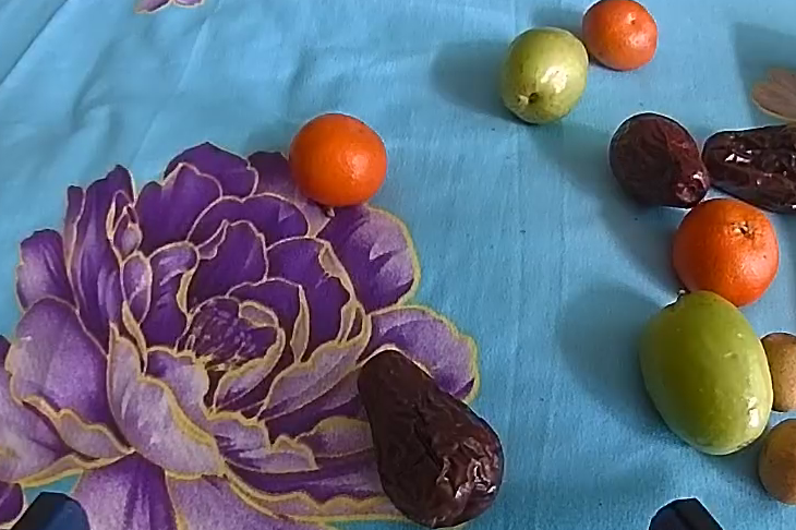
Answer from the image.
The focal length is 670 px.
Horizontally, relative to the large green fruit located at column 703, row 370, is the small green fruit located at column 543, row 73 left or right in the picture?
left
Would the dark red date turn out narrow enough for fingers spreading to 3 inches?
yes
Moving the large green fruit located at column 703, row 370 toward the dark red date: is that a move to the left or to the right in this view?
left
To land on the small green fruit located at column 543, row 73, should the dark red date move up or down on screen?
up
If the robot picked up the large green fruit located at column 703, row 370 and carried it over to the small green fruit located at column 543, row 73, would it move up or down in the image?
up
